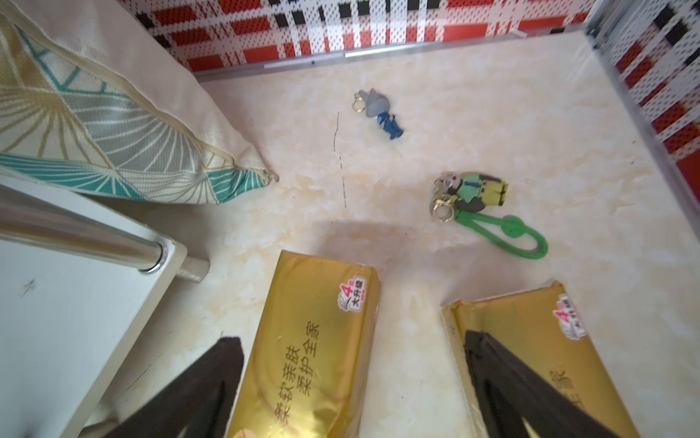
To line up with the gripper, the green toy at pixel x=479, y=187 must be moved to the left in this image.
Which way the shiny soft gold tissue pack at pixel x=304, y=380 moves to reach the gold box at pixel x=533, y=321, left or right in the image: right.
Along the camera's depth axis, the green toy relative to the shiny soft gold tissue pack is farther.
The shiny soft gold tissue pack is the target; the vertical direction the green toy needs to travel in the image is down.
toward the gold box at pixel x=533, y=321, the camera-relative depth direction for the green toy: closer
